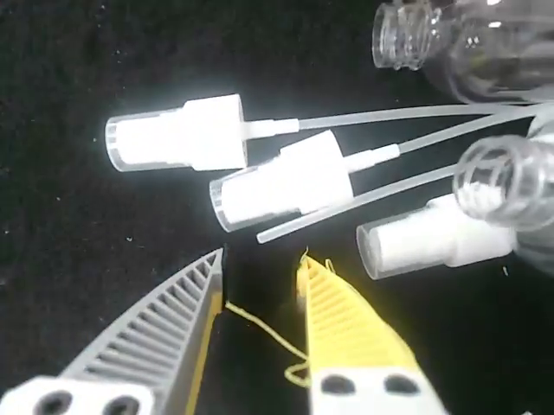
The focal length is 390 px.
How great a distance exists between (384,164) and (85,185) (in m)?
0.105

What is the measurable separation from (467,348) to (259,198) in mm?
86

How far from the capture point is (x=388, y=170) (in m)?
0.136

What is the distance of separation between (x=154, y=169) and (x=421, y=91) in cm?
9.7

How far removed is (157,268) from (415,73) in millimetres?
113

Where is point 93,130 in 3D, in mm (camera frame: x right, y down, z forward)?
(-62, -26, 142)

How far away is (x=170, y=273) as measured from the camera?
0.449 ft

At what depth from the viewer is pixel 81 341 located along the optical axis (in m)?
0.137

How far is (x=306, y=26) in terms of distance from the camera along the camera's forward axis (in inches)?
5.53

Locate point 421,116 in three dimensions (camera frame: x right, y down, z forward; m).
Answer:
(0.053, -0.030, 0.136)

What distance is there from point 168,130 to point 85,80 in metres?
0.043

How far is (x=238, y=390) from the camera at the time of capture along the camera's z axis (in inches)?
5.32

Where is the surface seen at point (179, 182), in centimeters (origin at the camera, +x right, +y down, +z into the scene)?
(-3.1, -0.7, 13.9)

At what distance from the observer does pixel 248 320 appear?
0.136 m

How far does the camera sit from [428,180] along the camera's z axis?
13.5 cm

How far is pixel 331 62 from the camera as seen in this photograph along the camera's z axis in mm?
139

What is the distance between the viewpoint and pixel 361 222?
136 millimetres

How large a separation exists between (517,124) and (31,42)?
17.5cm
